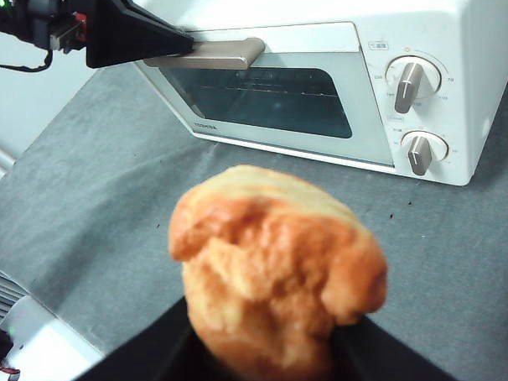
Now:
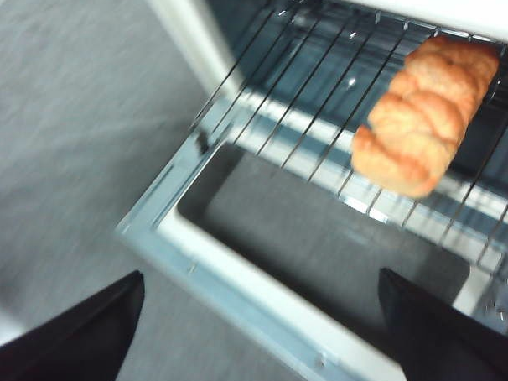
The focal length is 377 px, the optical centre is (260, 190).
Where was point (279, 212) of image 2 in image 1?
hidden
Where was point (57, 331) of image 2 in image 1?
on the gripper
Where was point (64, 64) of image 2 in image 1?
[98, 140]
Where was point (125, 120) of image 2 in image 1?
[136, 165]
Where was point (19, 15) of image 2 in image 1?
[68, 118]
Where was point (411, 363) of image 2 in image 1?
on the gripper
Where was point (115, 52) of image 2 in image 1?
[131, 125]
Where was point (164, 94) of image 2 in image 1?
[162, 143]
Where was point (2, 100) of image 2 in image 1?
[55, 172]
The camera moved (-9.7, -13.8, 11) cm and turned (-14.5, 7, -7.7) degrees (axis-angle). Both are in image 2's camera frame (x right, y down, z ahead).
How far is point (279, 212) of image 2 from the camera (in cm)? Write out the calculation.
Match in image 1: hidden, so can't triangulate
Depth by eye ≈ 34.7 cm
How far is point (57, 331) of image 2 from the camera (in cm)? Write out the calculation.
Match in image 1: it moves with the camera, so can't triangulate
Depth by eye ≈ 8.4 cm
